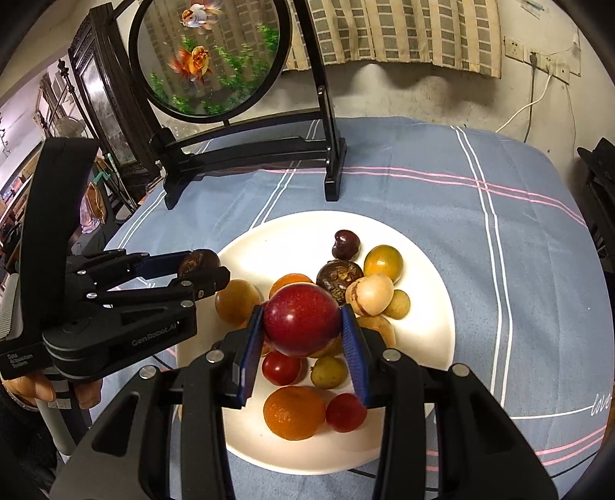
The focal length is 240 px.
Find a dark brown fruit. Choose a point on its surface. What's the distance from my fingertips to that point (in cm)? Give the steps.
Where the fingertips would meet: at (306, 316), depth ≈ 12.9 cm
Dark brown fruit: at (346, 245), depth ≈ 23.1 cm
Forward = object depth − fingertip depth = 23.1 − 12.9 = 10.2 cm
Right of the fingertips ≈ 4.0 cm
Down from the fingertips ≈ -4.2 cm
Distance = √(forward² + right² + down²) = √(10.2² + 4.0² + (-4.2)²) = 11.7 cm
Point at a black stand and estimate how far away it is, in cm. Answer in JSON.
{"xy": [182, 167], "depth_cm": 43.7}
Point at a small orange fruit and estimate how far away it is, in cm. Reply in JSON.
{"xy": [293, 412], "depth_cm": 13.2}
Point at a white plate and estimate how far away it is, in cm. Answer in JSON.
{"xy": [298, 242], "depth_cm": 26.5}
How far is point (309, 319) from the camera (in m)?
0.103
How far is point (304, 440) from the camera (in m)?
0.145
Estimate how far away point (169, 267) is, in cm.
17.5
